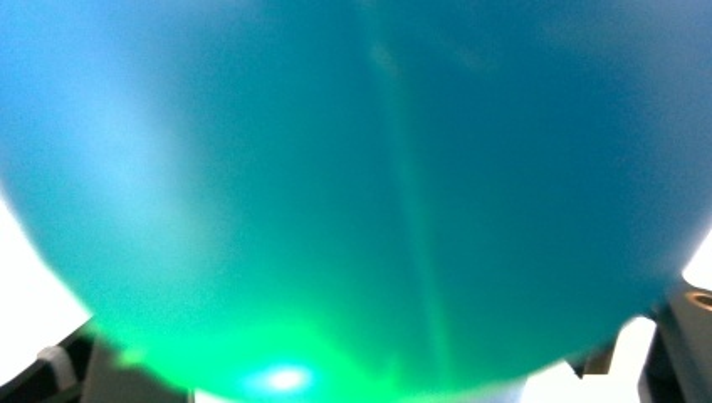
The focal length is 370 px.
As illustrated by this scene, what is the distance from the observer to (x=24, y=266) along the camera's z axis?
0.737 feet

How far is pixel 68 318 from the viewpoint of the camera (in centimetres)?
19.6

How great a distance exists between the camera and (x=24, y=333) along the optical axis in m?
0.194

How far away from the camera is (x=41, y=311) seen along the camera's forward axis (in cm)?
20.1
